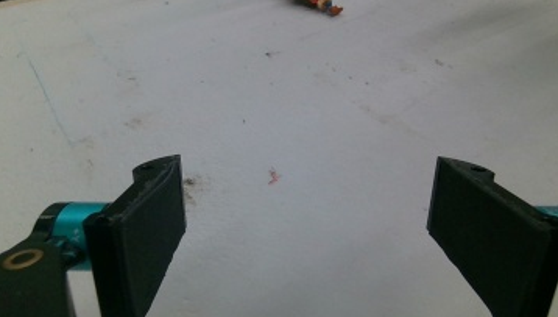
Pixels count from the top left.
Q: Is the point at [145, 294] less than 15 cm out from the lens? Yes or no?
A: Yes.
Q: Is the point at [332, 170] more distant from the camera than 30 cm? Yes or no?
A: No.
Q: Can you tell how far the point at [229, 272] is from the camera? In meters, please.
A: Roughly 0.160 m.
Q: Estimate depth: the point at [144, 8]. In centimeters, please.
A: Roughly 38.3 cm.
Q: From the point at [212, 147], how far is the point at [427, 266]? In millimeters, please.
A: Roughly 142 mm.
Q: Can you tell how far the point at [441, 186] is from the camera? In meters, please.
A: Roughly 0.103 m.
